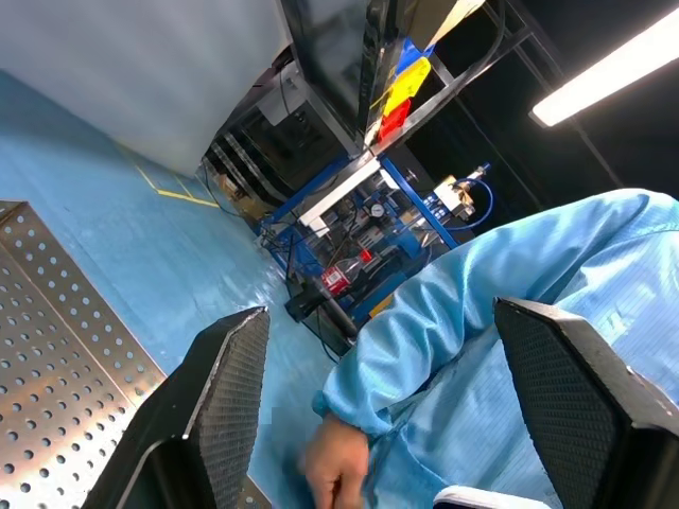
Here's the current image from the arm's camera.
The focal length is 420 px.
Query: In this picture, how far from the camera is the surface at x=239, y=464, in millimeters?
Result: The range from the camera to the surface at x=239, y=464 is 82 millimeters.
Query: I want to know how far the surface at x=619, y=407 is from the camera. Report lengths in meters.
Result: In camera coordinates, the surface at x=619, y=407 has a depth of 0.063 meters.
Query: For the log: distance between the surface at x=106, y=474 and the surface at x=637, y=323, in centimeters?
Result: The 3D distance between the surface at x=106, y=474 and the surface at x=637, y=323 comes to 52.9 centimeters.
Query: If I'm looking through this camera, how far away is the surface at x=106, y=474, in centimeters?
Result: The range from the camera to the surface at x=106, y=474 is 5.9 centimeters.
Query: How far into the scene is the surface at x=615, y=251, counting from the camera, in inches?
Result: From the lens, the surface at x=615, y=251 is about 19.2 inches away.
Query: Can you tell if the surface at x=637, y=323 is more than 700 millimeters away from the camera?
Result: No
